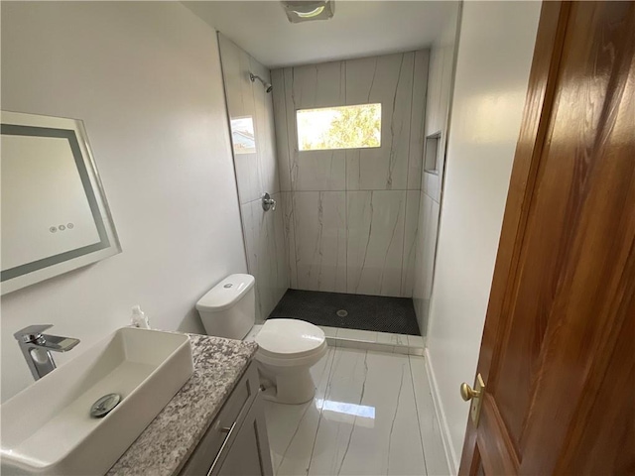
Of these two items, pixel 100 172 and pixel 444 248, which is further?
pixel 444 248

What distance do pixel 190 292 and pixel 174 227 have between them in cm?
37

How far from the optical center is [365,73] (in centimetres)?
223

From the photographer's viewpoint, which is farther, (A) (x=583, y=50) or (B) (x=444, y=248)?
(B) (x=444, y=248)

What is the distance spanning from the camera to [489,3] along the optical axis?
1.01 m

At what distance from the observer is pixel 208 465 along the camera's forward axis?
2.39ft

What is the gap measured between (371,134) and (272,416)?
2.31m

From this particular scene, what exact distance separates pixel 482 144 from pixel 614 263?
0.88 metres

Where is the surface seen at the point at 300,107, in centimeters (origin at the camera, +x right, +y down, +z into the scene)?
(-16, -119, 244)

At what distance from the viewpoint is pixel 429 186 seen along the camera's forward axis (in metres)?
2.08

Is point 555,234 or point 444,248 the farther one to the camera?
point 444,248

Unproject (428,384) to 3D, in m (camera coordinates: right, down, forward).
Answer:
(0.76, 1.00, 1.83)

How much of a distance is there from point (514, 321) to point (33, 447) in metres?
1.15

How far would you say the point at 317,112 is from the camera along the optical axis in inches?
97.4

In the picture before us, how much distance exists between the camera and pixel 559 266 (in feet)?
1.37

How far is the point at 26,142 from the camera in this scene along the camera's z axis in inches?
29.8

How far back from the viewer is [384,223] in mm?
2584

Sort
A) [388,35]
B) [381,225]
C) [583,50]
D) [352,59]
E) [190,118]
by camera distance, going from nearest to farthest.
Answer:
[583,50] → [190,118] → [388,35] → [352,59] → [381,225]

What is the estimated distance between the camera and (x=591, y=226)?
35 cm

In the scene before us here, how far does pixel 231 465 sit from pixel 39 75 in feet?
4.36

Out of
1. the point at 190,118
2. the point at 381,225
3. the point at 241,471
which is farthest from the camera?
the point at 381,225

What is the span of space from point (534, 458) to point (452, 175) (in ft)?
4.24

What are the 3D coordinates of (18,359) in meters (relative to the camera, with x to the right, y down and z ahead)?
(-0.85, 0.35, 0.76)
